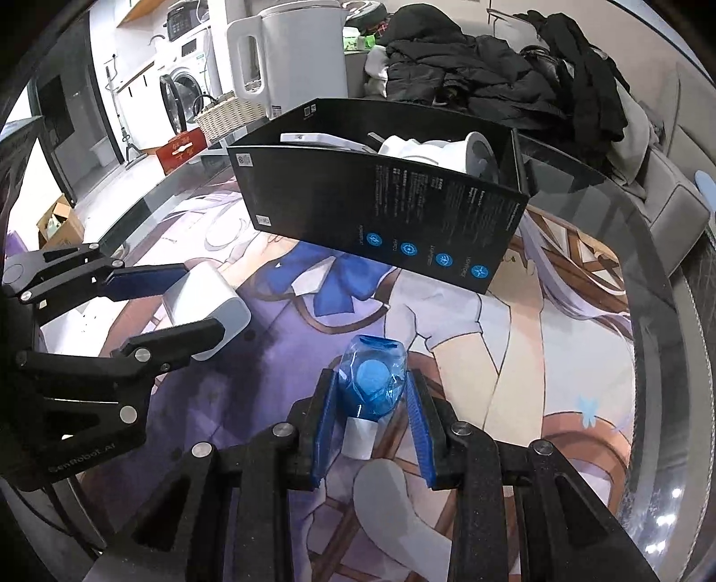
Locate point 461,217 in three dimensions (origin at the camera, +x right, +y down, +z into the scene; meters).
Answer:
(0.044, -0.045, 0.122)

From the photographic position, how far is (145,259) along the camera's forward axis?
18.6 cm

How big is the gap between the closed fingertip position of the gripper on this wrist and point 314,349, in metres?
0.036

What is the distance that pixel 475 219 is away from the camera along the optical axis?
0.395 feet

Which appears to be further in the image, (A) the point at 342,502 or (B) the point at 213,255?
(B) the point at 213,255

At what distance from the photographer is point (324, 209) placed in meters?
0.154

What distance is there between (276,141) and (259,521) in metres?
0.219

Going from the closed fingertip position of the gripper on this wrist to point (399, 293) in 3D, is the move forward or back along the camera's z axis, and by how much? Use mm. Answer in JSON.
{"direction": "forward", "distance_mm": 31}

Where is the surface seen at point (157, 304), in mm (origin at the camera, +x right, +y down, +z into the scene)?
(-158, -4, 158)

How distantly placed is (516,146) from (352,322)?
15.2 cm

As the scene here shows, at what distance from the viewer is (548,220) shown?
0.676 feet

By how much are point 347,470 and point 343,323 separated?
0.076m

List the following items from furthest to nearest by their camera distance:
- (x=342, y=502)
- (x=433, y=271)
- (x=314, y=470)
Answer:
(x=433, y=271) → (x=342, y=502) → (x=314, y=470)

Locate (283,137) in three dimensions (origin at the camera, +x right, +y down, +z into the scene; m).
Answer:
(-0.062, -0.123, 0.161)

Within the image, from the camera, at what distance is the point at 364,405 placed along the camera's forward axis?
4.32 inches

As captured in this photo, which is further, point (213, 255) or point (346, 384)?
point (213, 255)

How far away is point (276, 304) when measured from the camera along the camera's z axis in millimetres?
156

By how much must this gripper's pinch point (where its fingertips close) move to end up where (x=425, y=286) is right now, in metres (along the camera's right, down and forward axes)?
(0.032, -0.051, 0.033)

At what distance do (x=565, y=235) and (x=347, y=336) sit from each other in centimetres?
21.3

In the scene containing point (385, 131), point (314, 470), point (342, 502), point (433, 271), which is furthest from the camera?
point (385, 131)

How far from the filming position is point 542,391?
0.407 feet

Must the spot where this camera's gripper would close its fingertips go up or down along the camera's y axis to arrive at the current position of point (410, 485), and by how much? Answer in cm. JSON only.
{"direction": "down", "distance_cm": 4.1}

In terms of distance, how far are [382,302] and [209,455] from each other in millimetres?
119

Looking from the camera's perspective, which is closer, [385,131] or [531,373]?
[531,373]

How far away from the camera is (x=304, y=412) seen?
0.299 ft

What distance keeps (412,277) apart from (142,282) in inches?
6.34

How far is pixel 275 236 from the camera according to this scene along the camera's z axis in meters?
0.189
